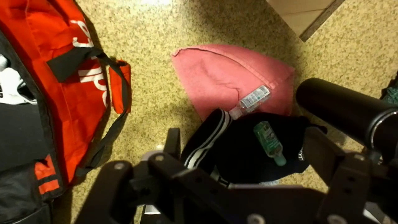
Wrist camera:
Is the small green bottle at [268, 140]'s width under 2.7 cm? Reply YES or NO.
NO
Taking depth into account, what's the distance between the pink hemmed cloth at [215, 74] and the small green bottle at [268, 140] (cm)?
18.3 cm
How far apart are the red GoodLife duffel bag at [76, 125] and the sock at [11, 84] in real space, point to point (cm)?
14.8 cm
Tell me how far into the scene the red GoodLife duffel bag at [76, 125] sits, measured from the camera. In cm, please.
40.3 cm
